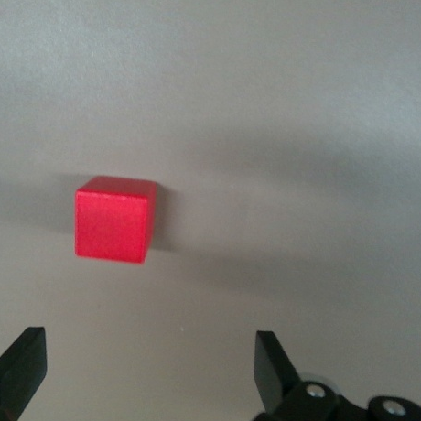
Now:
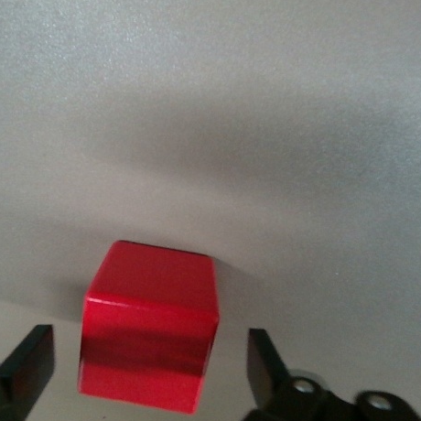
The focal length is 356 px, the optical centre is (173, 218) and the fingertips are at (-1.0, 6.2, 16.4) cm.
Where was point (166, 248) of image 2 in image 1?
[127, 179]
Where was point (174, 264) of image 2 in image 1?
[131, 184]
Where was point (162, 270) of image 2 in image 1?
[123, 184]
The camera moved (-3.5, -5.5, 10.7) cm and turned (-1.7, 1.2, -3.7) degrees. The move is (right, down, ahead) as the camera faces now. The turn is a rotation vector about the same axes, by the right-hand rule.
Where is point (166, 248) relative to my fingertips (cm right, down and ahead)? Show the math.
Same point in image 1: (127, 179)
Lens distortion: small
Without the rotation = (127, 179) rotated by (1.7, -1.2, 3.7) degrees = (122, 165)
Disparity in y = 165 - 248 = -83 px
Pixels from centre = 165 - 218 = -53 px
Depth = (focal length * move down - pixels from centre * move ahead) / disparity = (356 * (-5.5) - (-53) * 10.7) / (-83) = (-1958 - (-567.1)) / (-83) = -1390.9 / (-83) = 16.8 cm
Right of the camera = (x - centre x) * depth / focal length = (166 - 173) * 16.8 / 356 = -0.3 cm
Down from the camera = (y - centre y) * depth / focal length = (248 - 218) * 16.8 / 356 = 1.4 cm
Offset = (right, down, depth) - fingertips = (-0.3, 1.4, 16.8) - (-1.0, 6.2, 16.4) = (0.7, -4.8, 0.4) cm
If I closed now, would that point be between the fingertips? no
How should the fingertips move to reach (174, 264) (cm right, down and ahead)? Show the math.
Same point in image 1: (131, 184)
Lens distortion: small
Without the rotation = (131, 184) rotated by (1.7, -1.2, 3.7) degrees = (126, 170)
Disparity in y = 170 - 264 = -94 px
Pixels from centre = 170 - 218 = -48 px
Depth = (focal length * move down - pixels from centre * move ahead) / disparity = (356 * (-5.5) - (-48) * 10.7) / (-94) = (-1958 - (-513.6)) / (-94) = -1444.4 / (-94) = 15.4 cm
Right of the camera = (x - centre x) * depth / focal length = (174 - 173) * 15.4 / 356 = 0.0 cm
Down from the camera = (y - centre y) * depth / focal length = (264 - 218) * 15.4 / 356 = 2.0 cm
Offset = (right, down, depth) - fingertips = (0.0, 2.0, 15.4) - (-1.0, 6.2, 16.4) = (1.0, -4.2, -1.0) cm
If I closed now, would that point be between the fingertips? no
